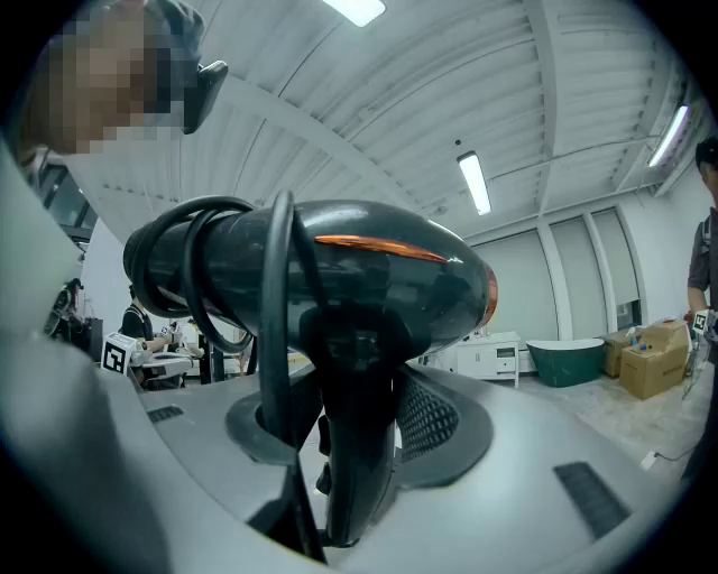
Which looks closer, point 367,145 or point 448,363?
point 367,145

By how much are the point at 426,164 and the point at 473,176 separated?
52.8 centimetres

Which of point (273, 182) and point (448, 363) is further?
point (448, 363)

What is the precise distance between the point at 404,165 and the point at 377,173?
32.0 cm

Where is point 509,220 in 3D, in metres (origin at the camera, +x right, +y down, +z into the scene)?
(2.655, -1.118, 2.367)

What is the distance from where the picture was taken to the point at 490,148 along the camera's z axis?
1.253 metres

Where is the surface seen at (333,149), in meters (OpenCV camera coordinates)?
(-0.241, -1.151, 1.238)

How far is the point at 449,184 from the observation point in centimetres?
186.6

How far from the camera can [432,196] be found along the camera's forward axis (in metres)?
2.124

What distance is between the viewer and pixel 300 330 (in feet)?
0.198

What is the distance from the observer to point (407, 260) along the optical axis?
0.056 m

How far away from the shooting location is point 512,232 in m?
2.480

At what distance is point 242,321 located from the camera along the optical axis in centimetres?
6.6

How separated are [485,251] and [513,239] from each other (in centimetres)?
59.4

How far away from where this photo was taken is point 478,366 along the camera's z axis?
7.338 ft

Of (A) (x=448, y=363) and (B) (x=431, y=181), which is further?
(A) (x=448, y=363)

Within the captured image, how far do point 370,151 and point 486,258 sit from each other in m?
2.832
